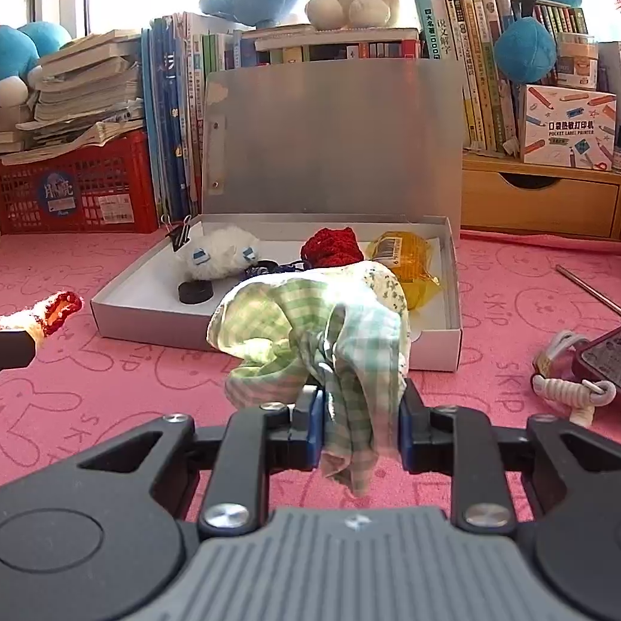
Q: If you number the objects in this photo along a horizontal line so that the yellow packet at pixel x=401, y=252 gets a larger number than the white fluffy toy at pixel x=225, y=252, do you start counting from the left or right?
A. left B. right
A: A
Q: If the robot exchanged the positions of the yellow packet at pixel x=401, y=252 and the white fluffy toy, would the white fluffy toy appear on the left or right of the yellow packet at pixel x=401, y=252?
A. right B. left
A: A
